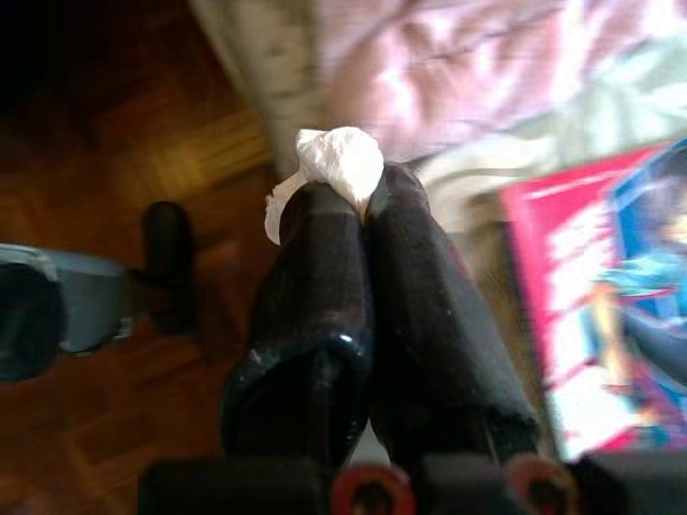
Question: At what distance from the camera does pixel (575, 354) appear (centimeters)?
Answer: I'd estimate 23.8 cm.

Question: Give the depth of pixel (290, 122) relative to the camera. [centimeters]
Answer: I'd say 26.3 cm.

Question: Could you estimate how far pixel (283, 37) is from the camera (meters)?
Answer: 0.243 m from the camera.

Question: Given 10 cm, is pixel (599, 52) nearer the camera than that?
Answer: No.

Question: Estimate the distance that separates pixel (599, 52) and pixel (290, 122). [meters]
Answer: Looks like 0.175 m.

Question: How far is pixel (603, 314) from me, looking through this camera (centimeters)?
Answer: 23.5 cm, roughly.

